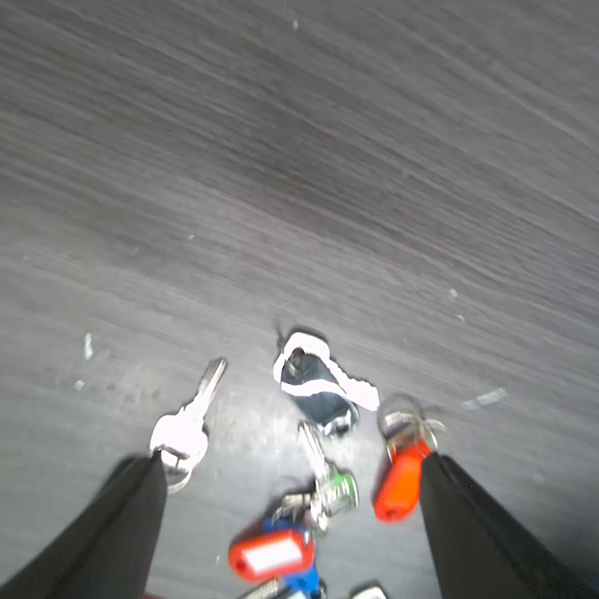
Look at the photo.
To bring the fingertips to the red tag, the gripper must move 5.8 centimetres right, 7.0 centimetres down and 4.5 centimetres forward.
To reach the bare silver key, the hand has to go left.
The bare silver key lies ahead of the gripper tips, along the gripper axis, by 4.9 centimetres.
